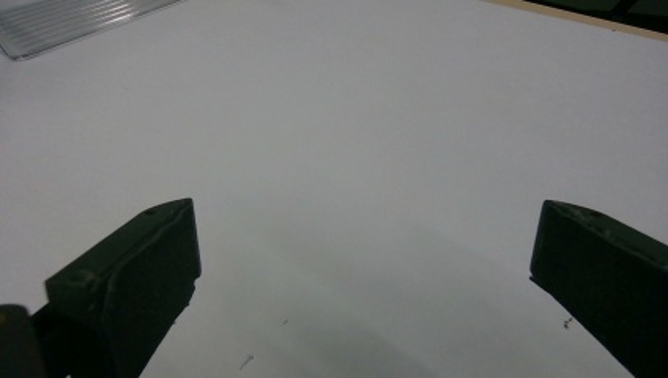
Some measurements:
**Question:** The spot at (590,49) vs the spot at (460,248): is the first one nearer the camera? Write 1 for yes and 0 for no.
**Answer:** 0

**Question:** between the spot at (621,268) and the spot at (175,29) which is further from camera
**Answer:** The spot at (175,29), by depth.

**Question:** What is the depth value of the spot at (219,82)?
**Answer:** Around 23.9 cm.

